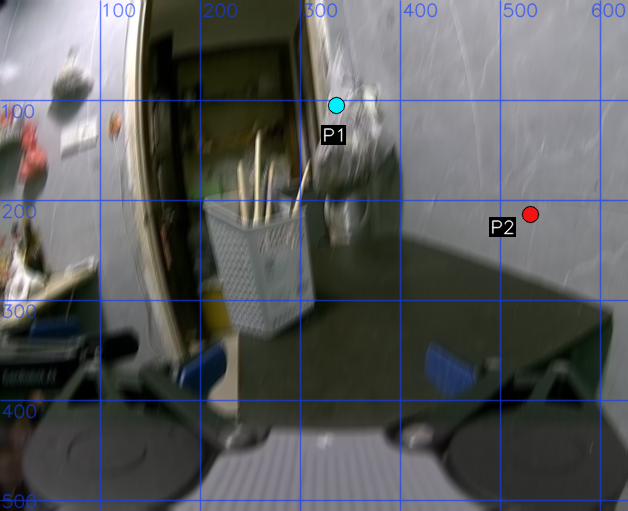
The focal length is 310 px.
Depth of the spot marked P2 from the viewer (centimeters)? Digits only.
42.9
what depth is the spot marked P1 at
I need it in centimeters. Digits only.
98.9
